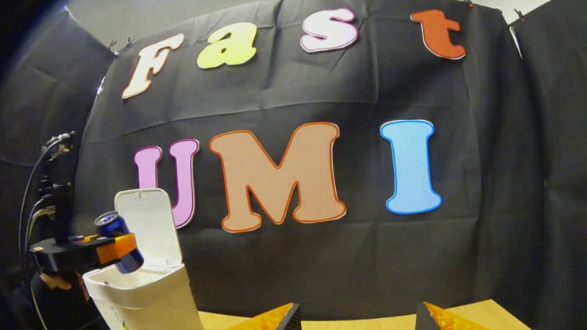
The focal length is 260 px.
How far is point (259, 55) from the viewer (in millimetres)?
831

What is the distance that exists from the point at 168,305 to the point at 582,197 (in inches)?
42.44

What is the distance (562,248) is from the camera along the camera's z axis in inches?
17.16

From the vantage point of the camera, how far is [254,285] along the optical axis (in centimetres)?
69.0

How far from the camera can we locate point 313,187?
687mm

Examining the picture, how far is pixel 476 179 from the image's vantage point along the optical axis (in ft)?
2.00

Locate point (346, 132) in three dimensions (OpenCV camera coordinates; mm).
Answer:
(140, -104, 697)

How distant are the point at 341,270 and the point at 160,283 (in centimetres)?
47.8

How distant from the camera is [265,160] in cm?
71.4

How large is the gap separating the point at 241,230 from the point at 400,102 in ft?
2.00

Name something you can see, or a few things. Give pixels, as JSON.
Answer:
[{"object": "can", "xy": [117, 230]}, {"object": "bin", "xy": [145, 304]}]

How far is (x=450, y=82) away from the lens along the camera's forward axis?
2.229ft

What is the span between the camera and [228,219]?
716mm

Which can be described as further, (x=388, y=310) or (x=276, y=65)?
(x=276, y=65)

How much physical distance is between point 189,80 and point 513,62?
45.74 inches

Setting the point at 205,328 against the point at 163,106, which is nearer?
the point at 205,328

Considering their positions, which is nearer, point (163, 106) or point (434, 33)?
point (434, 33)

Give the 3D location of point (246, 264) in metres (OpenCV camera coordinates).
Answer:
(-0.147, 0.312, 0.700)
